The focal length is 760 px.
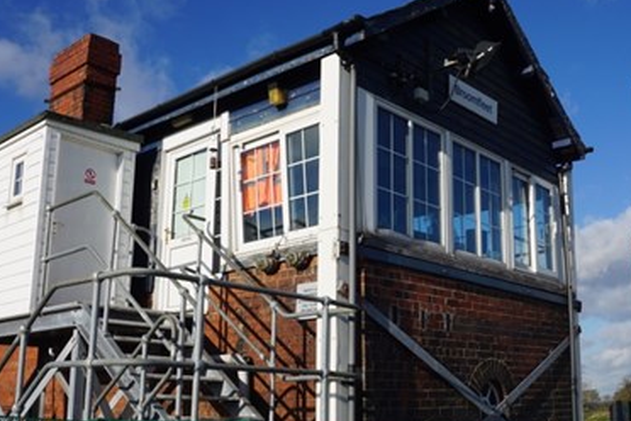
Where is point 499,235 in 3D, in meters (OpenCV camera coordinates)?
(2.60, 0.34, 10.50)

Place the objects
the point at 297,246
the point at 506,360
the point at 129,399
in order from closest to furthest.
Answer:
1. the point at 129,399
2. the point at 297,246
3. the point at 506,360

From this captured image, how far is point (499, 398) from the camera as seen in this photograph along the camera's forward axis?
976 cm

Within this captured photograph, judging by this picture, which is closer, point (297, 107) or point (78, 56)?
point (297, 107)

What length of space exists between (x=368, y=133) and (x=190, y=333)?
124 inches

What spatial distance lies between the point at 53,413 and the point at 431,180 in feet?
20.1

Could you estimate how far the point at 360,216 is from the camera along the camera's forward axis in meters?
8.25

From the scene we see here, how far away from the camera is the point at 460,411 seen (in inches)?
349

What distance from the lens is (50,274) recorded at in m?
9.57

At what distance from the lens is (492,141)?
35.2 ft

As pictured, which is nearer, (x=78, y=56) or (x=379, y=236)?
(x=379, y=236)

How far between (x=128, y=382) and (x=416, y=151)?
4.33 meters

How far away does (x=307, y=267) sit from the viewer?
322 inches

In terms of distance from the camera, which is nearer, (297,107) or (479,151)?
(297,107)

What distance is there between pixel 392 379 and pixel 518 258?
3.64 metres

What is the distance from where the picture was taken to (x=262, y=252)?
8819mm

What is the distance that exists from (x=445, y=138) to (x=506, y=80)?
7.32 ft

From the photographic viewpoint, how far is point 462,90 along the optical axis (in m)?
10.2

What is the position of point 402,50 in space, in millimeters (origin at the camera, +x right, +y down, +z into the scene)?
(1080, -1963, 9361)

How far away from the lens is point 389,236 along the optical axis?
28.1 feet

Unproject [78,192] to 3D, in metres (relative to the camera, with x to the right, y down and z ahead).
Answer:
(-2.99, -0.21, 10.04)

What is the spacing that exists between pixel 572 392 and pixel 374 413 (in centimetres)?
479

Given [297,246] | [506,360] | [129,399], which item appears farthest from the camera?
[506,360]
